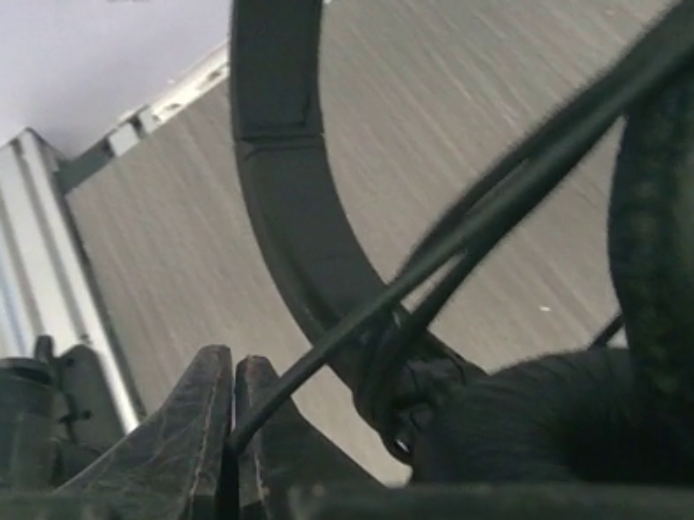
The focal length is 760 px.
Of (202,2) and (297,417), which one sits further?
(202,2)

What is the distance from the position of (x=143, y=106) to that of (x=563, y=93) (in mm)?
311

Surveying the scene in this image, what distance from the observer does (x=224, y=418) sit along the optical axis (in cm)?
11.2

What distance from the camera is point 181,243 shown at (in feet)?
1.593

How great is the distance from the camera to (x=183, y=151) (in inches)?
20.39

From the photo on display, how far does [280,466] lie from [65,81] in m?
0.551

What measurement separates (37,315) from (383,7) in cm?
31.1

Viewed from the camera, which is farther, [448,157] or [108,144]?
[108,144]

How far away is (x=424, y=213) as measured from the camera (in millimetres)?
436

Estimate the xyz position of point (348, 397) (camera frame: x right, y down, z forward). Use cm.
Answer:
(0.0, 7.3, 40.4)

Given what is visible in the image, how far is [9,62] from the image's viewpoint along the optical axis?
53.5cm

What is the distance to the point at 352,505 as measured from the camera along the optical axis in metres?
0.036

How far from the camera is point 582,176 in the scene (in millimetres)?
414

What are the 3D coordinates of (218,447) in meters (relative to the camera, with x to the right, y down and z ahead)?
(-0.017, 0.025, 0.101)

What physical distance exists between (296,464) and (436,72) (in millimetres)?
412

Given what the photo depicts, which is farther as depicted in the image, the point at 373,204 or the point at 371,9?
the point at 371,9

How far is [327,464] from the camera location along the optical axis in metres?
0.090

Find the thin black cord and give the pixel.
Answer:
[563,113]
